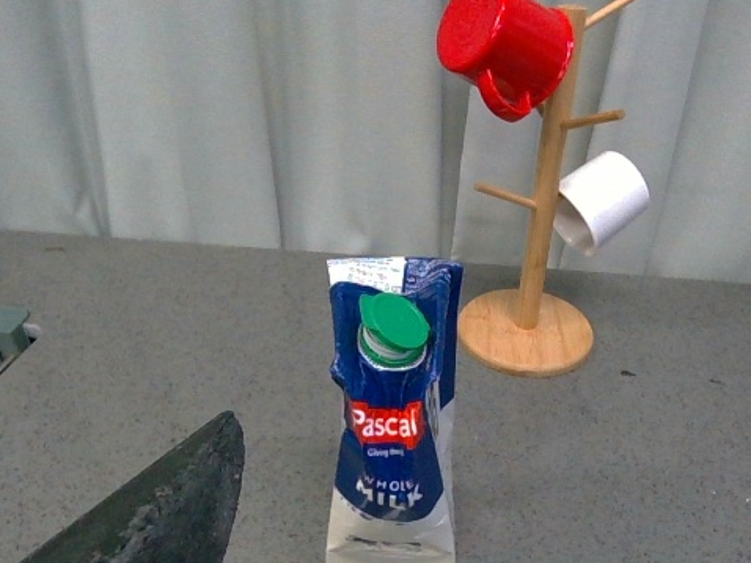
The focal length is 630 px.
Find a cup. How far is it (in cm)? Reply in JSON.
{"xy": [508, 43], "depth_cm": 40.2}
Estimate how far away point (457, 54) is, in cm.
41.8
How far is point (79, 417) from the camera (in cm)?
48.4
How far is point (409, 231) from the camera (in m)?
0.71
